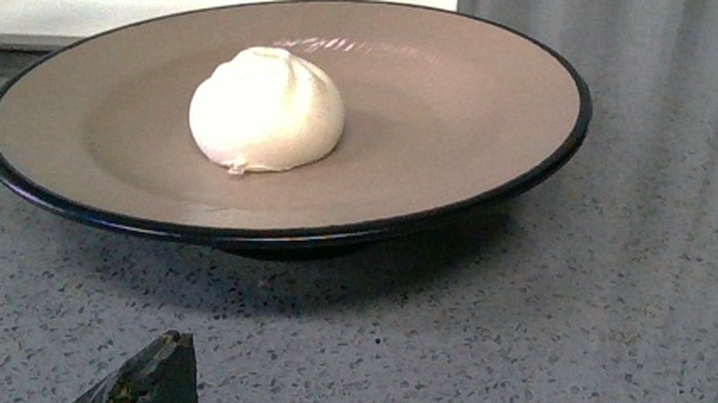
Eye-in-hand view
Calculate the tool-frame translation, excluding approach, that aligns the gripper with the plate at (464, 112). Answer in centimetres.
1.8 cm to the right, then 4.1 cm down.
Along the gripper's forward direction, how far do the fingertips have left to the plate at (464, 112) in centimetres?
19.0 cm.
